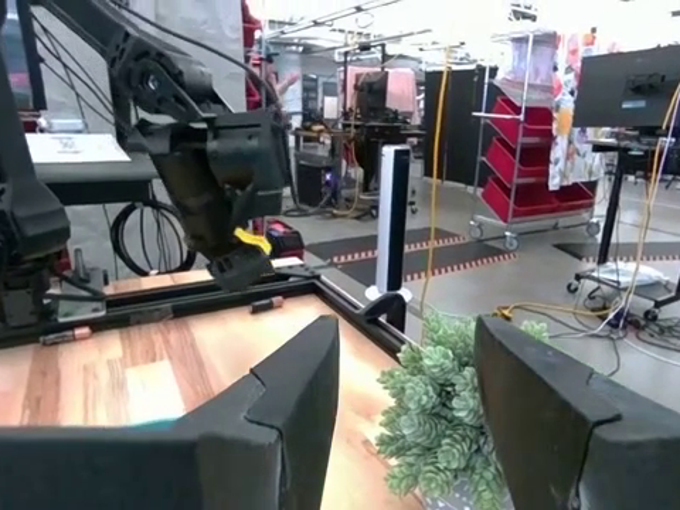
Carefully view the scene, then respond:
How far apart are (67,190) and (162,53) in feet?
1.983

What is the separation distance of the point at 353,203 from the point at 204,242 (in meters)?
4.581

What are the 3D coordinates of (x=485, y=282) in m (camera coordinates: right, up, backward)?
(1.034, -0.197, -3.213)

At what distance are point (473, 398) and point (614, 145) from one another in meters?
2.949

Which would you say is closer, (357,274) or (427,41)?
(357,274)

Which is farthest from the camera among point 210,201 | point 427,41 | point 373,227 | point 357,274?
point 427,41

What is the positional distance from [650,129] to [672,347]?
1.196m

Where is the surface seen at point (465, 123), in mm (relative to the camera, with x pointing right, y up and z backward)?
(1263, 1314, -4550)

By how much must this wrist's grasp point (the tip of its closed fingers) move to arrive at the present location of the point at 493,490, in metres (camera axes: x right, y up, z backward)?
(0.067, -0.107, -0.131)

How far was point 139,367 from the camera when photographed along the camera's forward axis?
49.9cm

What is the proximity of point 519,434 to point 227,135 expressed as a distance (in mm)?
399

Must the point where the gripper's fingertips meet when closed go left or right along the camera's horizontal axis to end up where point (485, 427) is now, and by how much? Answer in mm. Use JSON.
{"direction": "right", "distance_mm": 66}

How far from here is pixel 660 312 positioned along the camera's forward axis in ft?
8.728

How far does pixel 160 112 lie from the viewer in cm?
42.1

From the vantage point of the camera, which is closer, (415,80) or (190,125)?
(190,125)

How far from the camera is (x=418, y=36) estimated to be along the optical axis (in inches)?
195.24

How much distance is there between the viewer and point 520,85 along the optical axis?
11.708ft

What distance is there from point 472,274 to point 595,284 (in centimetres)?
82.7

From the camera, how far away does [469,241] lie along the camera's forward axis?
164.62 inches

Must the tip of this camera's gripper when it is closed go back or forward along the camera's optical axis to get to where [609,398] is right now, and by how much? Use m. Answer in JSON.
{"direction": "back", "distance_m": 0.045}

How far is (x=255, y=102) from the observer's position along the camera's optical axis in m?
2.374

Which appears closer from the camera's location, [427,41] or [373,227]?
[373,227]

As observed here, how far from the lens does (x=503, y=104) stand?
3705 mm

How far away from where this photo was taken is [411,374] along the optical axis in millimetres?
308

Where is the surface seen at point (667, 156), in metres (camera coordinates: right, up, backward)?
(1.745, 0.524, -2.340)

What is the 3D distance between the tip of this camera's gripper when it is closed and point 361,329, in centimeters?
48.1

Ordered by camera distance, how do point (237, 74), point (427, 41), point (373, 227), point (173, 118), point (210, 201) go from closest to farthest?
point (173, 118)
point (210, 201)
point (237, 74)
point (373, 227)
point (427, 41)
